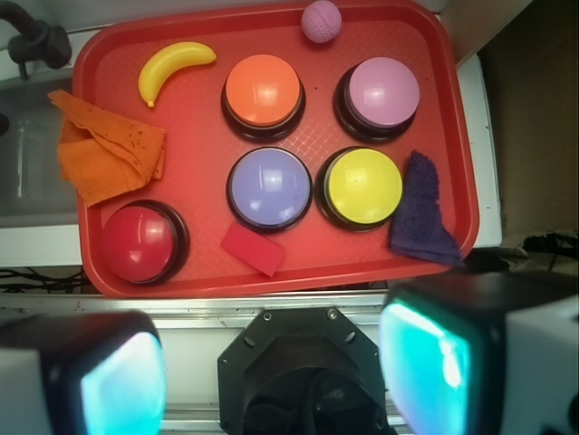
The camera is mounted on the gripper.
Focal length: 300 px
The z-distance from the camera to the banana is twelve inches.
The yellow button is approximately three inches in width.
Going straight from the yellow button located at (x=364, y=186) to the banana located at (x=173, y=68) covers nine inches.
